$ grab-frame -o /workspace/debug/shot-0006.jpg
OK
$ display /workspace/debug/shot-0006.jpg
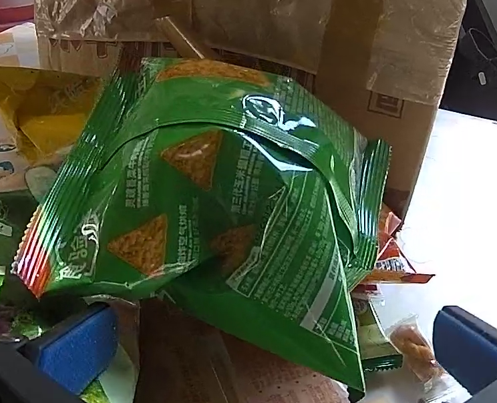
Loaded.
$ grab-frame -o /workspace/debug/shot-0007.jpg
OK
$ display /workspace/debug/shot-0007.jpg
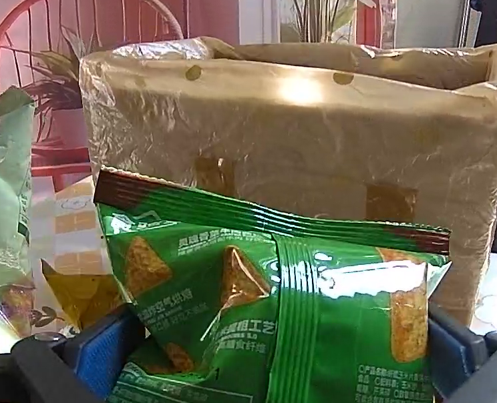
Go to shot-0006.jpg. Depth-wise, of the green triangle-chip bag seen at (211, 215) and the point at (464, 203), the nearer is the green triangle-chip bag seen at (211, 215).
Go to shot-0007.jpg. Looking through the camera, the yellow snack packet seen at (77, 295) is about 31.3 cm away.
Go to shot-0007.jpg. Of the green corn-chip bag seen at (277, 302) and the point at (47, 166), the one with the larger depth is the point at (47, 166).
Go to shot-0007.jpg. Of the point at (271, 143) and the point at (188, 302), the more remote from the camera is the point at (271, 143).
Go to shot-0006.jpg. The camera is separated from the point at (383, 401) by 22.7 cm.
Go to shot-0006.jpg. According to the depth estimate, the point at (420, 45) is 25.3 cm from the camera.
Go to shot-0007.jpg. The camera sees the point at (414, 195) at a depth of 25.6 cm.
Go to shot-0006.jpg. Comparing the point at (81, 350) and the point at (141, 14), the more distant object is the point at (141, 14).
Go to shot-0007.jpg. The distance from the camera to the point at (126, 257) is 12.3 cm.
